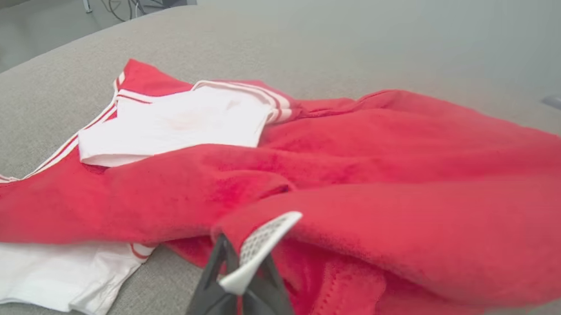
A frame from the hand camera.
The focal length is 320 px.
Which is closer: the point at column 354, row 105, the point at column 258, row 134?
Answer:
It's the point at column 258, row 134.
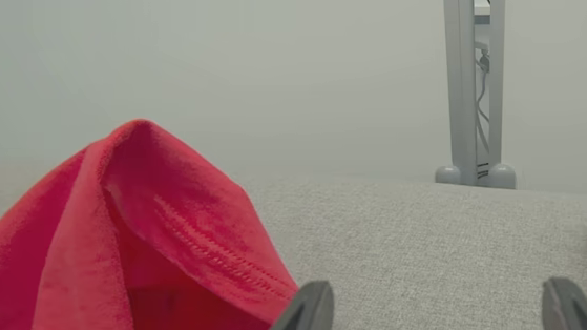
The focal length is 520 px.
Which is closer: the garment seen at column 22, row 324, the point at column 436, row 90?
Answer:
It's the garment seen at column 22, row 324.
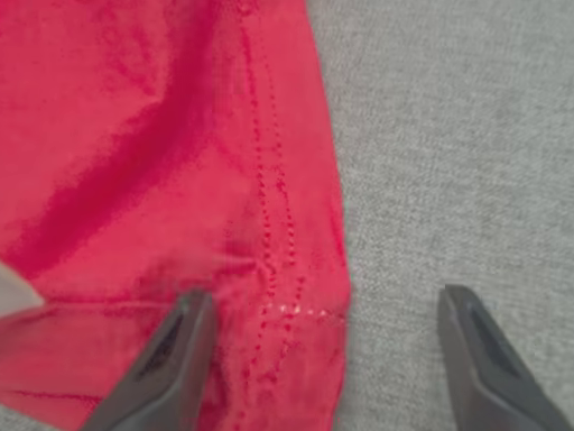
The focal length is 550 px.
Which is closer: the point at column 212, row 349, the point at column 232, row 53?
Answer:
It's the point at column 212, row 349.
